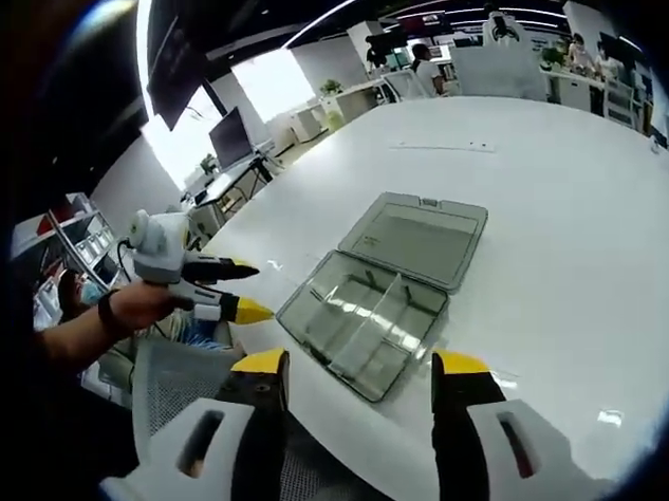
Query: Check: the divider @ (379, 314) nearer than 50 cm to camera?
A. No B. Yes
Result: B
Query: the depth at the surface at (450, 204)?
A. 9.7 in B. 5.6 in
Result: A
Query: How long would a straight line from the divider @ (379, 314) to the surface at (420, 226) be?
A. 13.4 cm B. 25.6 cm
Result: A
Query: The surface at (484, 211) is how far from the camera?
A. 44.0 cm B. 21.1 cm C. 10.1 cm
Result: B
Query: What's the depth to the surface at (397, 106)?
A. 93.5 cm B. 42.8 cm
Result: A
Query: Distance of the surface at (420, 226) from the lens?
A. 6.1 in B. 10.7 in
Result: B
